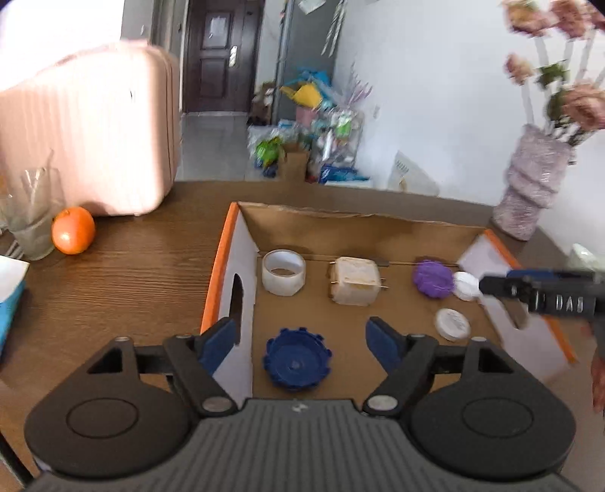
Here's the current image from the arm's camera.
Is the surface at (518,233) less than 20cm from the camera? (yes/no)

No

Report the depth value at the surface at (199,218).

0.372m

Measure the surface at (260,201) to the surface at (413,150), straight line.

1.130m

